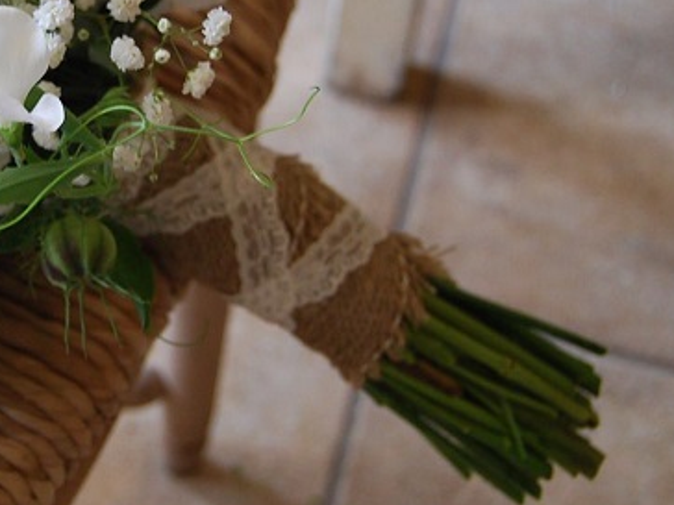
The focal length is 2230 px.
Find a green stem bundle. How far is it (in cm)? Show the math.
Position in the image: (495, 391)
Edges: (408, 335), (602, 459)
Size in the image = sqrt((602 - 408)^2 + (459 - 335)^2) = 230 px
Actual size: about 6.4 cm
Depth = focal length * actual size / size in the image = 2230 * 6.4 / 230 = 62.1 cm
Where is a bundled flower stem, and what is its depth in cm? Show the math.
Position in the image: (380, 313)
Edges: (165, 172), (602, 457)
Size in the image = sqrt((602 - 165)^2 + (457 - 172)^2) = 522 px
Actual size: about 14.2 cm
Depth = focal length * actual size / size in the image = 2230 * 14.2 / 522 = 60.7 cm
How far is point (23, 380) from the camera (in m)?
0.56
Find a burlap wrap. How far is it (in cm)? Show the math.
Position in the image: (284, 248)
Edges: (158, 178), (417, 319)
Size in the image = sqrt((417 - 158)^2 + (319 - 178)^2) = 295 px
Actual size: about 7.9 cm
Depth = focal length * actual size / size in the image = 2230 * 7.9 / 295 = 59.7 cm
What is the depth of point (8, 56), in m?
0.48
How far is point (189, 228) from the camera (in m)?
0.58
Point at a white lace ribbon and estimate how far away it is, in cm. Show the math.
Position in the image: (260, 234)
Edges: (165, 187), (349, 274)
Size in the image = sqrt((349 - 165)^2 + (274 - 187)^2) = 204 px
Actual size: about 5.3 cm
Depth = focal length * actual size / size in the image = 2230 * 5.3 / 204 = 57.9 cm
